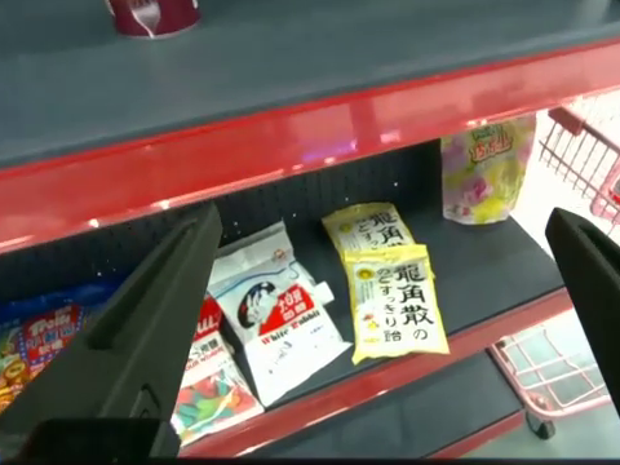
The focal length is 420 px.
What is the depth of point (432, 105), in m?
0.278
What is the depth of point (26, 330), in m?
0.568
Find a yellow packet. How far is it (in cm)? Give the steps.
Location: (397, 315)
Endpoints: (352, 307), (435, 298)
Apparent size = sqrt((435 - 352)**2 + (307 - 298)**2) = 83 px
True size ~ 12.2 cm
Distance = focal length * true size / apparent size = 420 * 12.2 / 83 = 61.7 cm
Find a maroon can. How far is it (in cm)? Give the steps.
Location: (146, 18)
Endpoints: (114, 19), (198, 19)
Apparent size = 198 - 114 = 84 px
True size ~ 6.1 cm
Distance = focal length * true size / apparent size = 420 * 6.1 / 84 = 30.5 cm
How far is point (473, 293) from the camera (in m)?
0.653
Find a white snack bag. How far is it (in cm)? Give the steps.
Location: (265, 291)
Endpoints: (235, 332), (327, 288)
Apparent size = sqrt((327 - 235)**2 + (332 - 288)**2) = 102 px
True size ~ 14.1 cm
Distance = focal length * true size / apparent size = 420 * 14.1 / 102 = 58.1 cm
